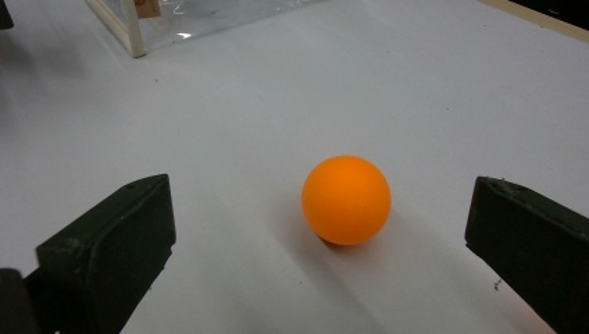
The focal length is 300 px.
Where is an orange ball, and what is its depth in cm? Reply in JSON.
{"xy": [346, 199], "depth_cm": 12.1}
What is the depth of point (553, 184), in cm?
17.5
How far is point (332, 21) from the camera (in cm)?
29.2
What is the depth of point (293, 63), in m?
0.243
